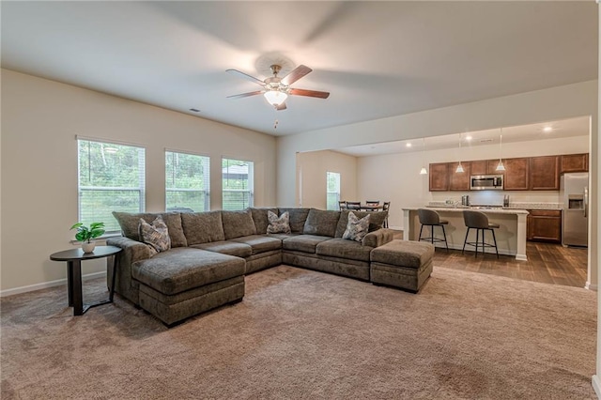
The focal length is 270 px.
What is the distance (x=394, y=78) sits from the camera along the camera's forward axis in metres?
3.33

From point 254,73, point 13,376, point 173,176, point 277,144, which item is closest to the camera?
point 13,376

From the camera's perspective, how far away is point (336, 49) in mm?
2660

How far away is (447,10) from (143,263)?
142 inches

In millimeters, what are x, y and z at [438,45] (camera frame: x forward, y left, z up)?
(2594, -1322, 1485)

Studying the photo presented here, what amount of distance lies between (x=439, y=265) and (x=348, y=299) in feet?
7.84

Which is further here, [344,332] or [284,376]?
[344,332]

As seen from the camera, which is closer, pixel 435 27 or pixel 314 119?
pixel 435 27

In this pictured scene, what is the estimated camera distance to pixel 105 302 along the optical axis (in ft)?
9.78

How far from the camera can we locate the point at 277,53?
8.99 feet

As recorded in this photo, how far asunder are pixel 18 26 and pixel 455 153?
909cm

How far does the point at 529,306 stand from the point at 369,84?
316 cm

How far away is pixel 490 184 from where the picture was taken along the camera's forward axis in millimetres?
7488

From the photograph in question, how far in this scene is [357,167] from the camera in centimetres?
1021

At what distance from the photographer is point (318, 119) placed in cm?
523

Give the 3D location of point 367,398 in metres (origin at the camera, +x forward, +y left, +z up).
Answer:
(1.62, -0.40, -1.19)

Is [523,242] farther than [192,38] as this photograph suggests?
Yes

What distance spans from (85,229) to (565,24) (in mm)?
4976

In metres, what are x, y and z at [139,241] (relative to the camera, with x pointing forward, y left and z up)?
(3.34, 1.99, -0.52)

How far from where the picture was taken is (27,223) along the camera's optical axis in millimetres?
3344

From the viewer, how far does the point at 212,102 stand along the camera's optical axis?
170 inches

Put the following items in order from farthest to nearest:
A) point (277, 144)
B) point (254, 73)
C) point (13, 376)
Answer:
point (277, 144) → point (254, 73) → point (13, 376)

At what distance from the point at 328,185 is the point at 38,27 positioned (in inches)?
286
